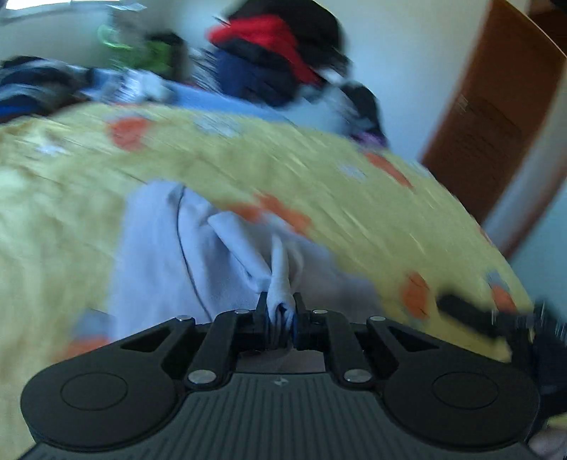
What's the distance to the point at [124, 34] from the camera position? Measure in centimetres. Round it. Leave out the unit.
122
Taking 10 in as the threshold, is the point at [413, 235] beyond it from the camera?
Yes.
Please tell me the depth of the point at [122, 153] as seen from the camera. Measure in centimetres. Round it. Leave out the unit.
34
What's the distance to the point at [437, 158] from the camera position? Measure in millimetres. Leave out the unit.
1844
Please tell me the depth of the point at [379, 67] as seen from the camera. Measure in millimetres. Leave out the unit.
1593
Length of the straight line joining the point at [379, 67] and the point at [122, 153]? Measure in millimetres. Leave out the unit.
1958
